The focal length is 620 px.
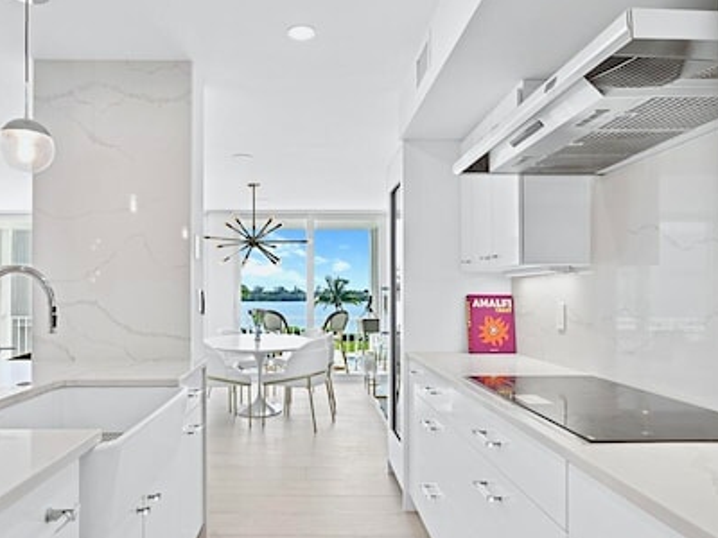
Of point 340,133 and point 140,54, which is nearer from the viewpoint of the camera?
point 140,54

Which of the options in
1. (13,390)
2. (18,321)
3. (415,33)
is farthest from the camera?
(18,321)

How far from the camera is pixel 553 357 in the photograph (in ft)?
9.89

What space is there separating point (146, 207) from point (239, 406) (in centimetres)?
379

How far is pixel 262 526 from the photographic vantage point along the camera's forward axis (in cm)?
315

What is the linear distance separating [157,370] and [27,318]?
6813 millimetres

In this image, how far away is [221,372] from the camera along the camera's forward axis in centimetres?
558

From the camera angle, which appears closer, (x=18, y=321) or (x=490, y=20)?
(x=490, y=20)

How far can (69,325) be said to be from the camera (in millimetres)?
3003

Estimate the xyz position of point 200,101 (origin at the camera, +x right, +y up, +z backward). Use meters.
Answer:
(-0.87, 0.92, -3.37)

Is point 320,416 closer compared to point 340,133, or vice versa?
point 340,133

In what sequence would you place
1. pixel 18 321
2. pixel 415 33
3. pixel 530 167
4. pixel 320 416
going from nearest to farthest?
pixel 530 167
pixel 415 33
pixel 320 416
pixel 18 321

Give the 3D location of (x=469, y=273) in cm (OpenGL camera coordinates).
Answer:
(61, -3, -352)

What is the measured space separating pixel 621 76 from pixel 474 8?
0.59 m

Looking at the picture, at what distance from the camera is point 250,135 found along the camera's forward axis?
4.68 m

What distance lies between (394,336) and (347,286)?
200 inches

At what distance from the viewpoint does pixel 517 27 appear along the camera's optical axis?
2103 millimetres

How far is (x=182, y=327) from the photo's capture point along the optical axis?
120 inches

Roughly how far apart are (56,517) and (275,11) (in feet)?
7.11

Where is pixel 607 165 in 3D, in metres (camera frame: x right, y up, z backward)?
(0.94, 0.39, -2.47)

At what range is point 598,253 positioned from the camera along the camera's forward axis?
105 inches

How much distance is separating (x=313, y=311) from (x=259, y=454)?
438 cm

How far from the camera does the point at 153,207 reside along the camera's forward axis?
3.06 meters
